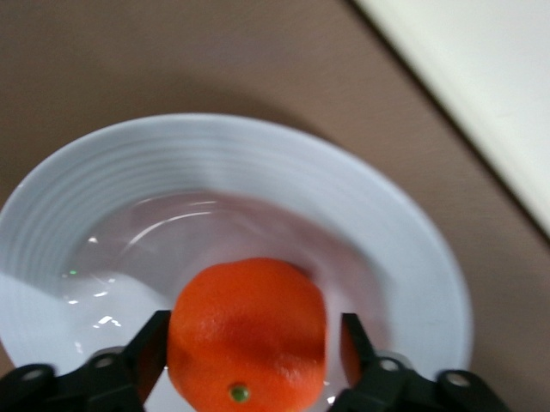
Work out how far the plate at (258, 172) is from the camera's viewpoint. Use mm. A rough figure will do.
141 mm

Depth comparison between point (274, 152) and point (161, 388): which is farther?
Point (161, 388)

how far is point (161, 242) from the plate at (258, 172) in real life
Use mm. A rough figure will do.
66 mm

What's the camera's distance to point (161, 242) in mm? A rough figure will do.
168 mm

